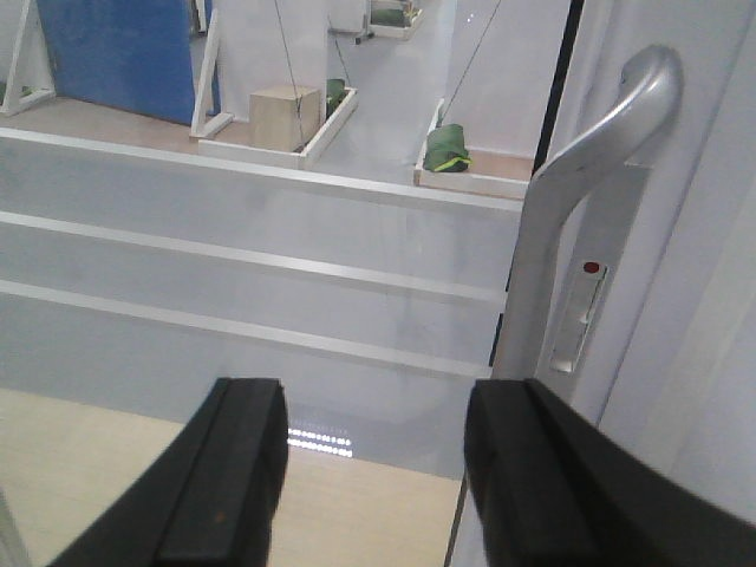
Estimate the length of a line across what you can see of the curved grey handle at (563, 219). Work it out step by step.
True size ≈ 19.8 cm
Edges: (498, 341), (657, 46)
Size in pixels = √((657 − 498)² + (341 − 46)²) = 335 px
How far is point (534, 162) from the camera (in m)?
0.39
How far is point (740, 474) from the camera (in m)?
0.39
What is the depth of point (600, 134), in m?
0.29
